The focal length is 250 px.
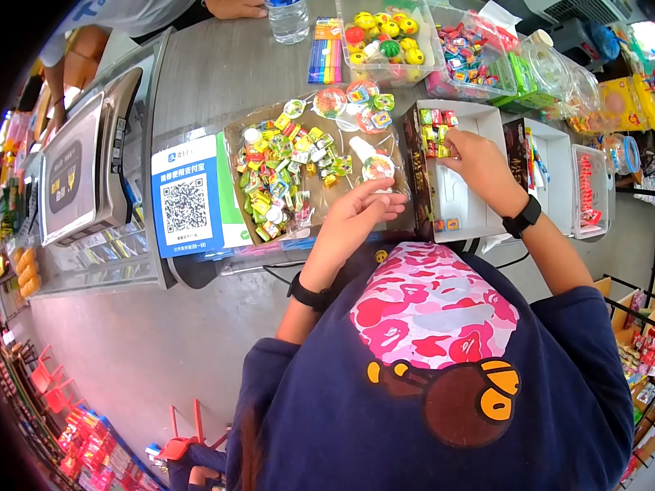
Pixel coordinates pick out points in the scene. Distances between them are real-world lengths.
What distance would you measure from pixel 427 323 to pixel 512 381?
90 mm

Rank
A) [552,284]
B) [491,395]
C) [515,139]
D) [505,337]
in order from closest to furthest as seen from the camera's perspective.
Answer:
[491,395] → [505,337] → [552,284] → [515,139]

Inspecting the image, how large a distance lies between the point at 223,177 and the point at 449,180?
0.38 metres

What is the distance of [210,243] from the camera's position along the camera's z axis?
411 millimetres

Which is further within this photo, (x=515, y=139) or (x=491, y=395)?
(x=515, y=139)

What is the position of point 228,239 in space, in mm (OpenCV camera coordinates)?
(-169, -11, 409)

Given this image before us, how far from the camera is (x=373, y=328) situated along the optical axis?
0.654ft

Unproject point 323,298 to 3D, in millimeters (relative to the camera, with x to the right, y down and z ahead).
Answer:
(-5, 66, 310)

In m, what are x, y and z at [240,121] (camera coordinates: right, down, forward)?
(-0.136, -0.187, 0.333)

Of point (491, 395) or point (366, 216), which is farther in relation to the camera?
point (366, 216)

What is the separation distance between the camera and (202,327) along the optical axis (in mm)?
1320

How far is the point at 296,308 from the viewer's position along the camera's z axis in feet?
1.03

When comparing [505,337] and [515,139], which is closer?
[505,337]

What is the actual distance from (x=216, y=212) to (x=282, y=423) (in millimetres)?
339

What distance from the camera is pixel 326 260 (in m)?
0.29

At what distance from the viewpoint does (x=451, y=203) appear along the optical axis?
0.39m

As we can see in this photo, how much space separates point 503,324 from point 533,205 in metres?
0.18

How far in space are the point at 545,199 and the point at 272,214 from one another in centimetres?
55.2

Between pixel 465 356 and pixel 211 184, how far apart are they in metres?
0.43

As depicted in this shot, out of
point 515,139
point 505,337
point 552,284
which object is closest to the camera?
point 505,337

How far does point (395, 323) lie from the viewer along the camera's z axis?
0.656ft

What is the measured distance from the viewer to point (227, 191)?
393 millimetres

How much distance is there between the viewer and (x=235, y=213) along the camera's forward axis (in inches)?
15.77
